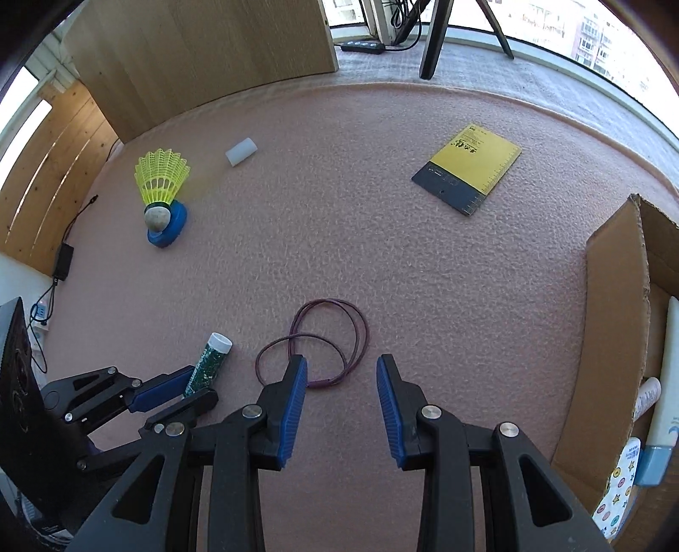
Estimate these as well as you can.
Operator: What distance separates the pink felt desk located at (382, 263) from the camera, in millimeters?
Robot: Depth: 157 millimeters.
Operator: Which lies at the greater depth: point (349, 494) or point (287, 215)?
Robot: Point (287, 215) lies farther out.
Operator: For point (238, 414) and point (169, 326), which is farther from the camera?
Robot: The farther one is point (169, 326).
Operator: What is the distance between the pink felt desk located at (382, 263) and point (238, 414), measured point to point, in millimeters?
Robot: About 117 millimeters, straight-line.
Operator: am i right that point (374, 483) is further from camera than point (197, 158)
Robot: nope
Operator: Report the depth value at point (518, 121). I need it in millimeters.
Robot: The camera is 163 millimeters from point (518, 121).
